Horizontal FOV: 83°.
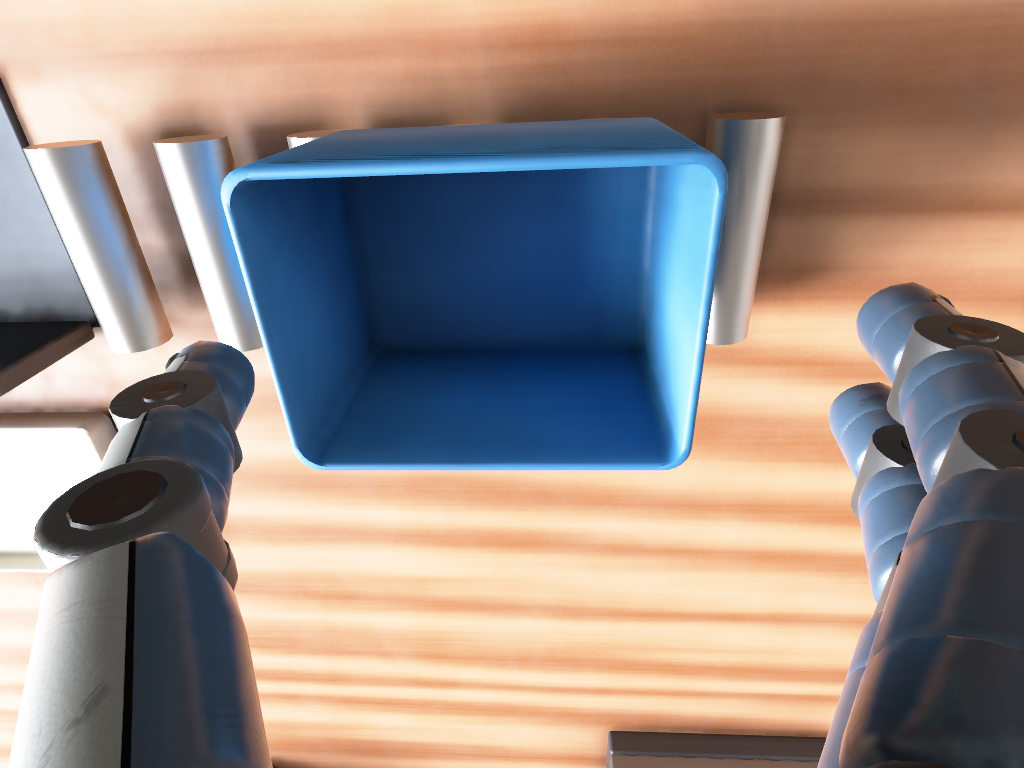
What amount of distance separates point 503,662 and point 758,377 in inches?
10.64

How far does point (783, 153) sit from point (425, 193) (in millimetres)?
146

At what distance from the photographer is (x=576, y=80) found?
0.735 feet

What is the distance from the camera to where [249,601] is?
391 millimetres

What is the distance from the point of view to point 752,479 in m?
0.316

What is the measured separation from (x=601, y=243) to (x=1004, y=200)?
0.173 meters

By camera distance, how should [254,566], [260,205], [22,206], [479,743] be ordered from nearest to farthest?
1. [260,205]
2. [22,206]
3. [254,566]
4. [479,743]

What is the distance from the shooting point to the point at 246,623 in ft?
1.324

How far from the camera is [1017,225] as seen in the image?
0.794ft

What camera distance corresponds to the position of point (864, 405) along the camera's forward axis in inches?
4.71

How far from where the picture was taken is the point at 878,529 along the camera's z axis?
93 millimetres

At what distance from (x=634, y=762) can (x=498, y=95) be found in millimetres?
449

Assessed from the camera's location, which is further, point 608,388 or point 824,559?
point 824,559

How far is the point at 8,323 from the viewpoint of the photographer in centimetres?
28.6

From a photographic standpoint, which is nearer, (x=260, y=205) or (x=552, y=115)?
(x=260, y=205)

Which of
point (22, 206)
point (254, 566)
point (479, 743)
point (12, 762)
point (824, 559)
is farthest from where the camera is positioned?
point (479, 743)

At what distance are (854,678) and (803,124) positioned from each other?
222 millimetres

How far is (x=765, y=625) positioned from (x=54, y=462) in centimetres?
44.9

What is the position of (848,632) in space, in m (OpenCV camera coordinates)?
(0.219, 0.162, 0.374)

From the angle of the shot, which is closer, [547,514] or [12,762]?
[12,762]

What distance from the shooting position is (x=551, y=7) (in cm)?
21.3

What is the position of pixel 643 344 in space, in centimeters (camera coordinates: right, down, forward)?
(5.3, -1.6, 23.1)

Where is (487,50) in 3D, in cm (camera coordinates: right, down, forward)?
(-0.9, -12.8, 22.1)
